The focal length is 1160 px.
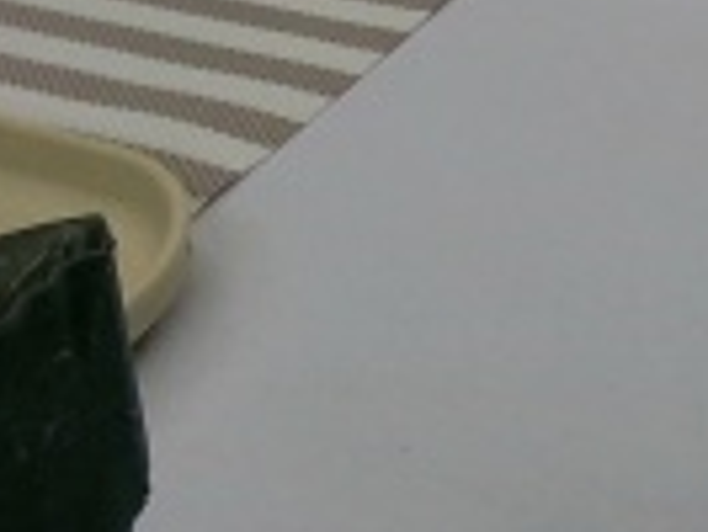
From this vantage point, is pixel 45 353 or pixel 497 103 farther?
pixel 497 103

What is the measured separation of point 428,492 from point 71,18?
19.2 cm

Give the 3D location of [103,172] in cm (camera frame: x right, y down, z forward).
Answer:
(-4.6, -1.8, 24.3)

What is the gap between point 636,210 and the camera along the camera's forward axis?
226 millimetres

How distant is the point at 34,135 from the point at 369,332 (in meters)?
0.09

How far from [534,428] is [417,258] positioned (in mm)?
51

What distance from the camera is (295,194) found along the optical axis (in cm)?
24.7

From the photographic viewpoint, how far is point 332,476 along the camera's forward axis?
0.18m

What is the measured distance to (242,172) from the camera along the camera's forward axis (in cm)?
25.5

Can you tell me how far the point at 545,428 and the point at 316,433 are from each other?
0.04 m

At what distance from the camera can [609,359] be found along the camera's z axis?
0.637ft

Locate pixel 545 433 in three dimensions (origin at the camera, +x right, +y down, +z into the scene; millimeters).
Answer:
(31, 27, 184)

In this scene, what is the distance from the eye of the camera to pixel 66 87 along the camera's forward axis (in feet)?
0.96

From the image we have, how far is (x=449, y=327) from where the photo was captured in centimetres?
20.8

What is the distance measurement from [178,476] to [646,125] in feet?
0.41

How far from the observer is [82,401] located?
0.283ft

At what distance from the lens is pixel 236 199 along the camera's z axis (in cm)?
24.9

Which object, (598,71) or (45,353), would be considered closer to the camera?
(45,353)

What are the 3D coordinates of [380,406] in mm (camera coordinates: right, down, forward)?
(5, 23, 195)

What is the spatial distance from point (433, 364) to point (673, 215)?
0.06 meters
